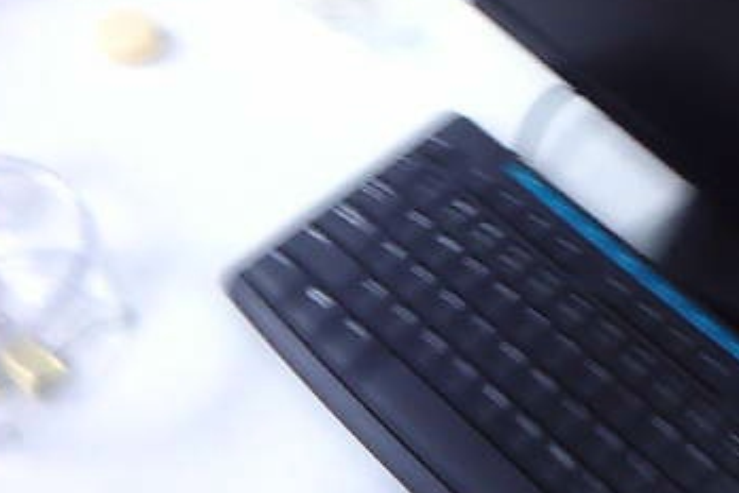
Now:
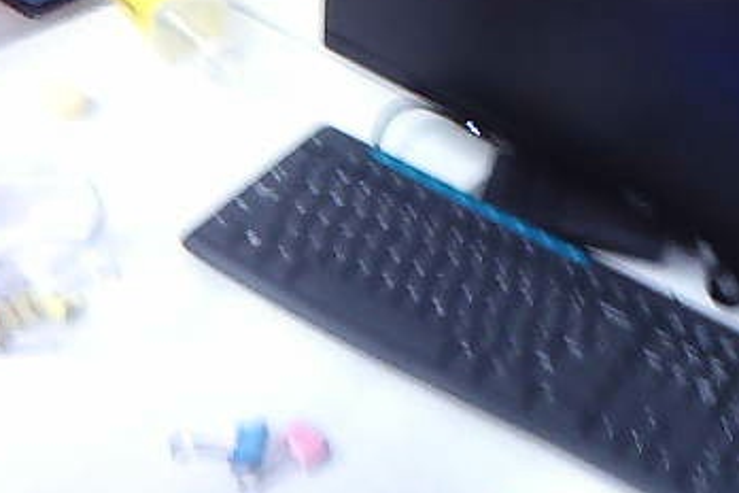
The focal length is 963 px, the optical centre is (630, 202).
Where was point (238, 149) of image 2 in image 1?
[343, 130]
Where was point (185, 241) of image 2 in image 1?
[229, 284]
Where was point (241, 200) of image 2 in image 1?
[314, 229]
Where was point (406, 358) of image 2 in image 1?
out of view
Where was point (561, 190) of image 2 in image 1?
out of view
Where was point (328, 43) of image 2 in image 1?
out of view
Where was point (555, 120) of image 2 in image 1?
out of view
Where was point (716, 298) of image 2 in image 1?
out of view
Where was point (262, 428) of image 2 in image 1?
out of view
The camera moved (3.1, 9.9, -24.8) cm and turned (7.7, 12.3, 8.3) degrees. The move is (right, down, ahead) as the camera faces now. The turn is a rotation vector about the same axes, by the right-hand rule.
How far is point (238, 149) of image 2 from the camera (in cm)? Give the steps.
Match in image 1: (343, 130)
Lens distortion: small
Without the rotation = (343, 130) rotated by (-7.7, -12.3, -8.3) degrees = (99, 321)
Parallax in y = 321 - 149 = 172 px
Pixels from centre = 321 - 202 = 119 px
Depth = (focal length · move down - pixels from centre · move ahead) / parallax = (963 · 9.9 - 119 · (-24.8)) / 172 = (9533.7 - (-2951.2)) / 172 = 12484.9 / 172 = 72.6 cm
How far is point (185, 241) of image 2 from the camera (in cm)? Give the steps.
Match in image 1: (229, 284)
Lens distortion: small
Without the rotation = (229, 284) rotated by (-7.7, -12.3, -8.3) degrees = (-27, 519)
Parallax in y = 519 - 241 = 278 px
Pixels from centre = 519 - 202 = 317 px
Depth = (focal length · move down - pixels from centre · move ahead) / parallax = (963 · 9.9 - 317 · (-24.8)) / 278 = (9533.7 - (-7861.6)) / 278 = 17395.3 / 278 = 62.6 cm
